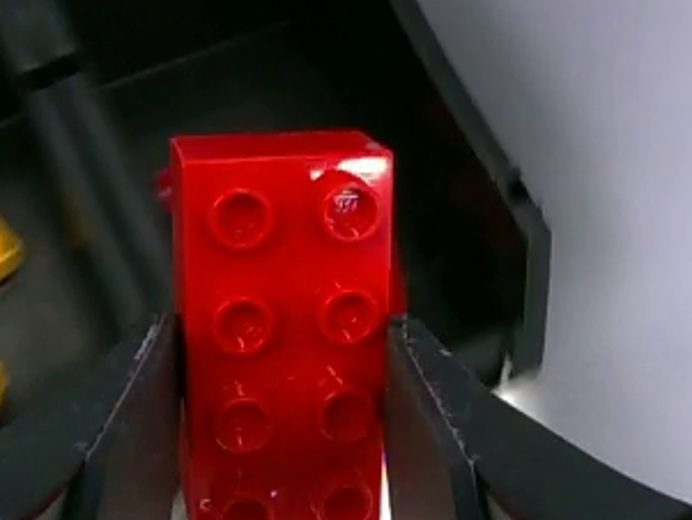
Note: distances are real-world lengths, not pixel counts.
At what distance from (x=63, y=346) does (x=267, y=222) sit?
0.681 ft

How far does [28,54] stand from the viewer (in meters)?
0.258

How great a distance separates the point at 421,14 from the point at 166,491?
0.693 feet

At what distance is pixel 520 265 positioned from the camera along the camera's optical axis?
297 mm

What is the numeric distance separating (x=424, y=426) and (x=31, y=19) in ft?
0.688

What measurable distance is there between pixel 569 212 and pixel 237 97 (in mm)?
134

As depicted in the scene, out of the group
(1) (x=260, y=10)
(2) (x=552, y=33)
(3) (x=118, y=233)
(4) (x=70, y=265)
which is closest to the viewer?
(3) (x=118, y=233)

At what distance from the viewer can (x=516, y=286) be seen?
30.4 cm

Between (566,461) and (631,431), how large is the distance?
0.849 feet

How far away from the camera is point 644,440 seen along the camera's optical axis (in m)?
0.328

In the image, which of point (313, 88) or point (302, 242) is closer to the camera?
point (302, 242)

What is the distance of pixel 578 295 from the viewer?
0.328m

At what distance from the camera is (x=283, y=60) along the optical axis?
0.364 metres

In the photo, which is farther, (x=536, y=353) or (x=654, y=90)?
(x=536, y=353)

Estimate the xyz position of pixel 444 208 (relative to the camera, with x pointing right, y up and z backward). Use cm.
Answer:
(3.4, 1.9, -32.3)

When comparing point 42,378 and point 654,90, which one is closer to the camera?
point 654,90

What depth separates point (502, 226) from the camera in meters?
0.297

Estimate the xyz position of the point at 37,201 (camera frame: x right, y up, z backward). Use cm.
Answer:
(-11.2, 2.1, -32.2)

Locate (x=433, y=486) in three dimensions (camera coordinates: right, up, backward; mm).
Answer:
(9, -23, -95)

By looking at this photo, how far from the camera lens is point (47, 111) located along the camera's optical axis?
0.840ft

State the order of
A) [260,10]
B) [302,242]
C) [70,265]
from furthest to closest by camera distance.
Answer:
[260,10] > [70,265] > [302,242]

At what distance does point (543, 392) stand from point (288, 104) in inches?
6.05

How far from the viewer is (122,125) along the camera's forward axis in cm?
33.9
